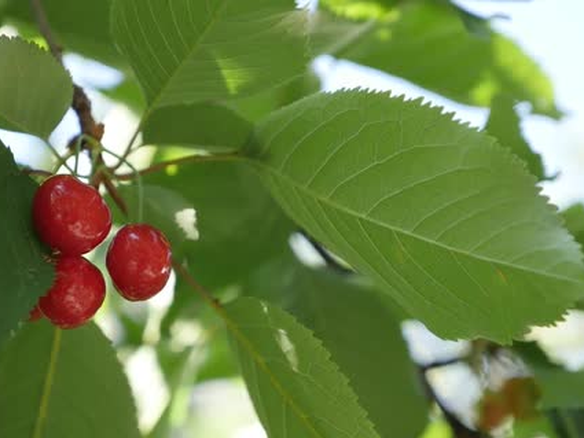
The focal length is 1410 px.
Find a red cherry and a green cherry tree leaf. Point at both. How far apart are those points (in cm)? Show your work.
Red cherry: at (70, 216), depth ≈ 32.8 cm
Green cherry tree leaf: at (3, 85), depth ≈ 34.7 cm
Offset across the image ≈ 3.7 cm
Depth offset = 34.7 - 32.8 = 1.9 cm
Distance = √(offset across the image² + depth offset²) = √(3.7² + 1.9²) = 4.2 cm
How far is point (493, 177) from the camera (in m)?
0.34
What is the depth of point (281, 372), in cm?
37.0
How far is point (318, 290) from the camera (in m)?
0.49
